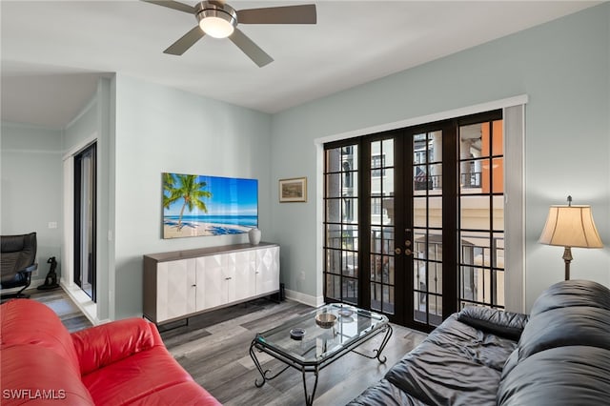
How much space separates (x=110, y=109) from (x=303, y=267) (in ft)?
10.4

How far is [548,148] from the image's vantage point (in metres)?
2.50

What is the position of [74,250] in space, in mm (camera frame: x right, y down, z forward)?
(-3909, 801, 5047)

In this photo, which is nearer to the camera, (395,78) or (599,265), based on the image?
(599,265)

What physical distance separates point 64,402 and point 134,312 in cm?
288

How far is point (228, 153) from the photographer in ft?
14.3

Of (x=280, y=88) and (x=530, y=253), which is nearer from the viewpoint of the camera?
(x=530, y=253)

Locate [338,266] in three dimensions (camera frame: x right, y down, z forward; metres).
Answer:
(0.47, 0.89, 4.17)

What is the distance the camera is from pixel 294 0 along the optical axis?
7.21ft

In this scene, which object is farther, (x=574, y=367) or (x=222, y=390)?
(x=222, y=390)

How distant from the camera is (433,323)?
3.22 meters

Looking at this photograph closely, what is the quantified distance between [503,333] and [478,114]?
6.53 ft

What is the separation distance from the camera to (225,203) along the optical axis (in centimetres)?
429

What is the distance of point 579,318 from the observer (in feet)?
4.39

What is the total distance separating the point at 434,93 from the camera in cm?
315

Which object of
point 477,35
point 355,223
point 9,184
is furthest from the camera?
point 9,184

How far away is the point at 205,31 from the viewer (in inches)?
82.9

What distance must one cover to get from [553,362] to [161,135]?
3.98 m

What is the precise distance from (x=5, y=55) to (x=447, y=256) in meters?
4.86

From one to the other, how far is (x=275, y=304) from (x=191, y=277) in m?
1.37

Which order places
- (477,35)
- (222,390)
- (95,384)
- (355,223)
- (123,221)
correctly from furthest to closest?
(355,223), (123,221), (477,35), (222,390), (95,384)

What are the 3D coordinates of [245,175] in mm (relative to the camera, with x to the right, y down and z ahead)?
(-917, -418, 4574)

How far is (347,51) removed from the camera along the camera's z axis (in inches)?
116
